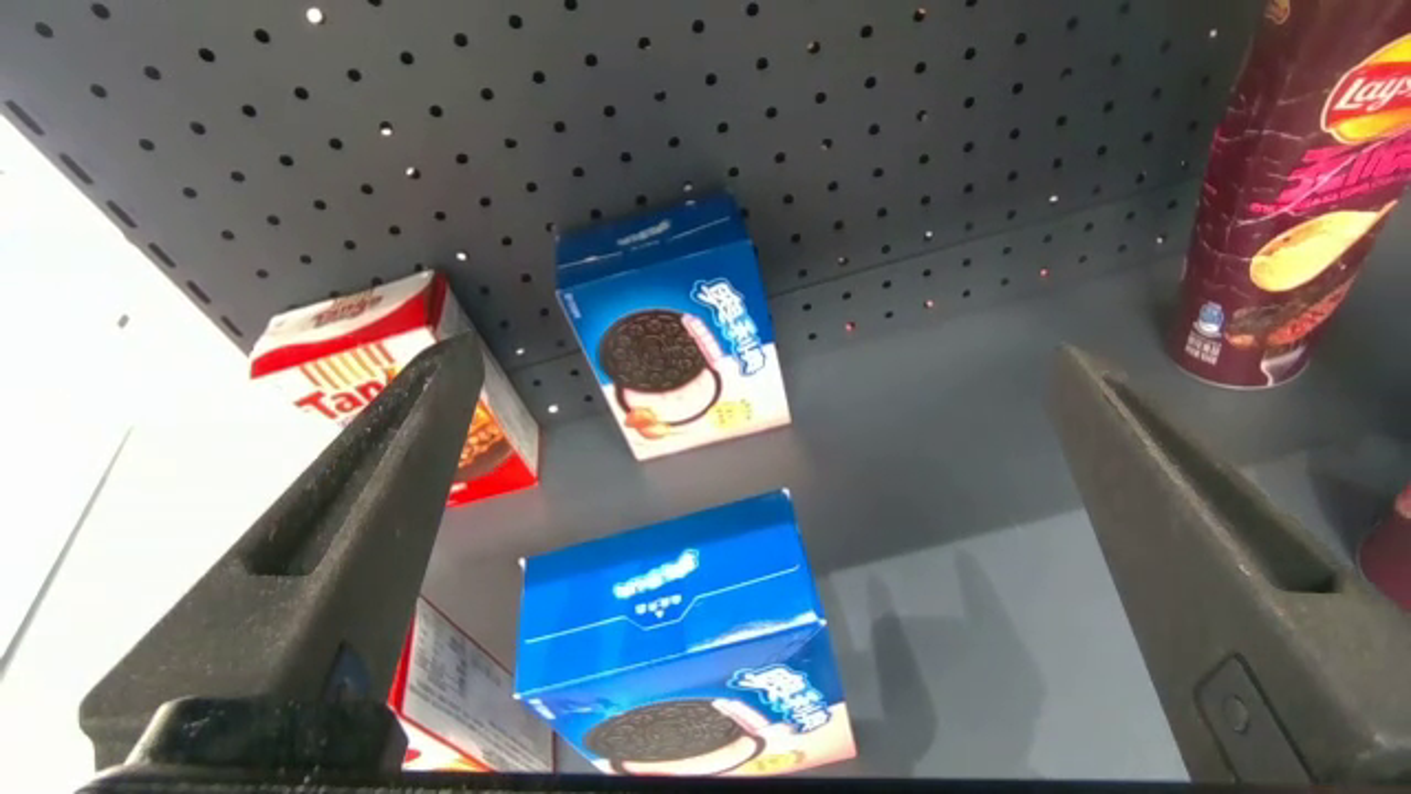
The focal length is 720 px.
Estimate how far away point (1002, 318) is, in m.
0.461
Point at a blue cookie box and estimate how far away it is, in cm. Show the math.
Position in the image: (673, 629)
Opposite edges: (521, 702), (826, 620)
Span in pixels = √((826 − 521)² + (702 − 620)²) = 316 px
Real span ≈ 9.4 cm
Depth = focal length × real span / span in pixels = 720 × 9.4 / 316 = 21.4 cm
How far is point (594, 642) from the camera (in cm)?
21.6
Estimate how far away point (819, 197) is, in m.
0.401
